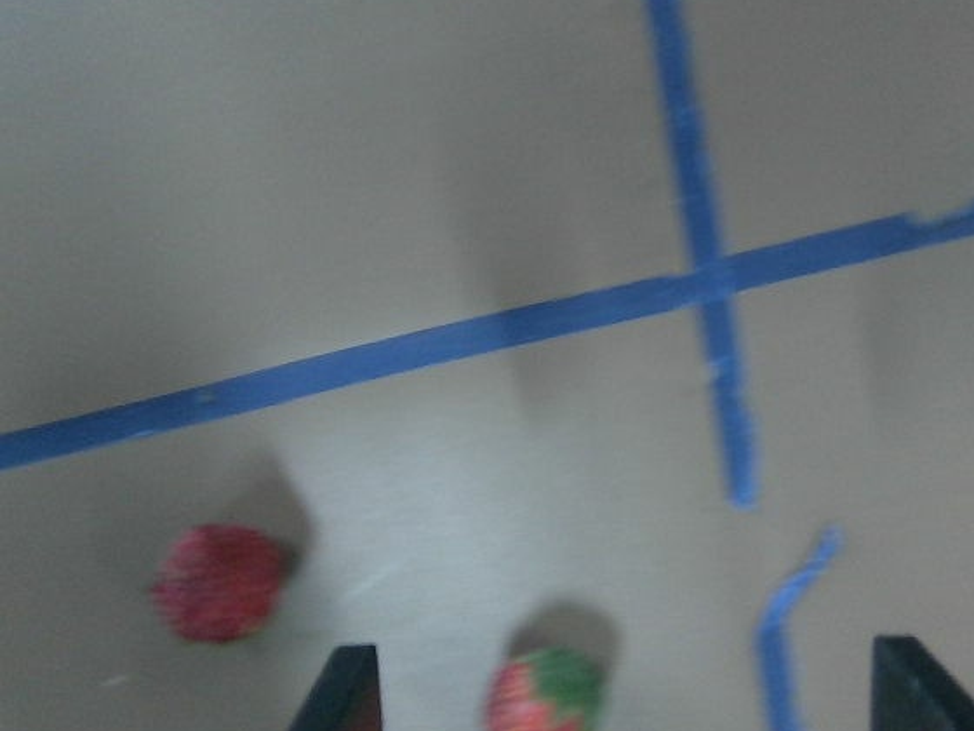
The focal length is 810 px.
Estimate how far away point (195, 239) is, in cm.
21.2
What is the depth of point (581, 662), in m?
0.22
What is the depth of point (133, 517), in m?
0.23
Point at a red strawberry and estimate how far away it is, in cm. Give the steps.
Pixel: (547, 695)
Edges: (491, 695), (593, 725)
Span in the image = sqrt((593 - 491)^2 + (725 - 695)^2) = 106 px
True span: about 2.7 cm
Depth = focal length * true span / span in the image = 810 * 2.7 / 106 = 20.6 cm
